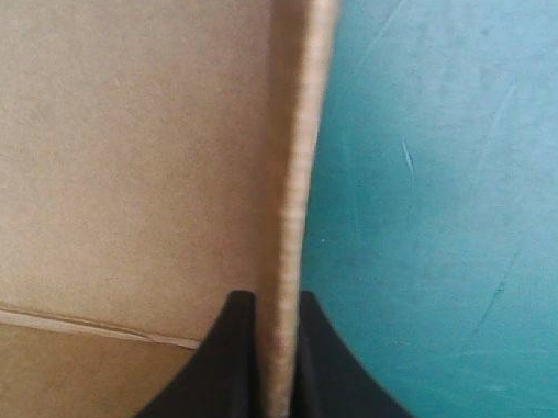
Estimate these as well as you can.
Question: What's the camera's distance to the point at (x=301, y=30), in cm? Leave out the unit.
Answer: 15.5

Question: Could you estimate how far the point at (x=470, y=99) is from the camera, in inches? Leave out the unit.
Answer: 6.5

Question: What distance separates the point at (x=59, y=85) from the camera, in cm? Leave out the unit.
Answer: 16.9

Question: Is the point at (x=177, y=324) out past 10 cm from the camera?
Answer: Yep

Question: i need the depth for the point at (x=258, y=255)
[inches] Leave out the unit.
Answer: 7.1

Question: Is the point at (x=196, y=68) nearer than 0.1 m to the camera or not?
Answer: Nope

